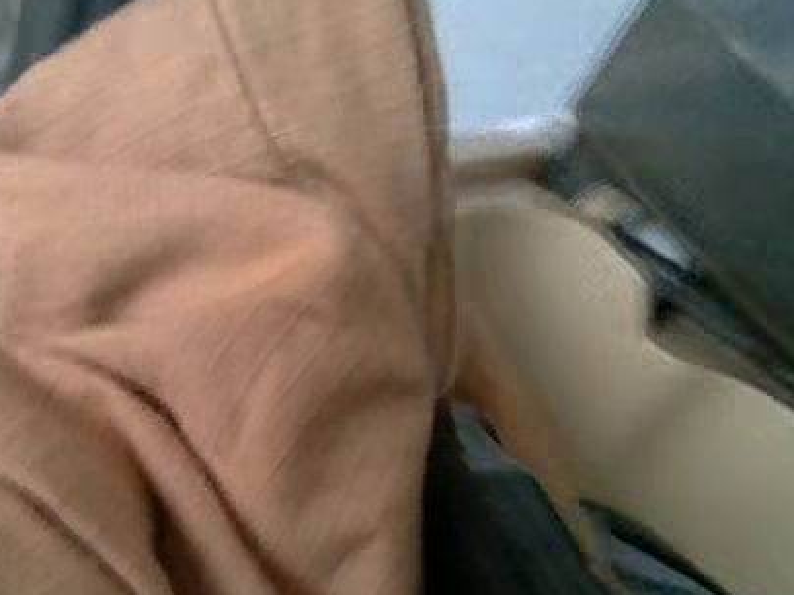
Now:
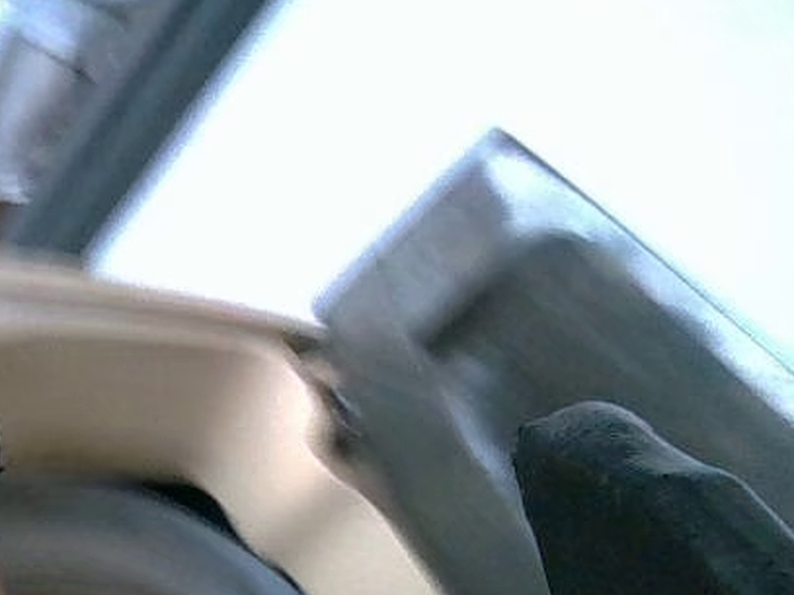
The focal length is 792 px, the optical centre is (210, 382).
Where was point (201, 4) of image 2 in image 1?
out of view
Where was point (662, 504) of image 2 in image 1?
on the gripper
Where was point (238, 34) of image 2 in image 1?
out of view
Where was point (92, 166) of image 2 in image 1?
[62, 6]
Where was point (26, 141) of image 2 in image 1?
out of view
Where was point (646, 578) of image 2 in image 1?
on the gripper
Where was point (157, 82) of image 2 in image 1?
out of view
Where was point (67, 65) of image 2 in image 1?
out of view
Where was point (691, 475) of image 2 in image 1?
on the gripper
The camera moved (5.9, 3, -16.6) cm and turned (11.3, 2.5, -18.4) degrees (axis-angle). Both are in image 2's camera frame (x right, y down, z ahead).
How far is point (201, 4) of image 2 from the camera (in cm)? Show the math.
Same point in image 1: out of view, so can't triangulate
Depth by eye ≈ 74.7 cm
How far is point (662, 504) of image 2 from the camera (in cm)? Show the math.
Same point in image 1: it moves with the camera, so can't triangulate
Depth by eye ≈ 7.3 cm
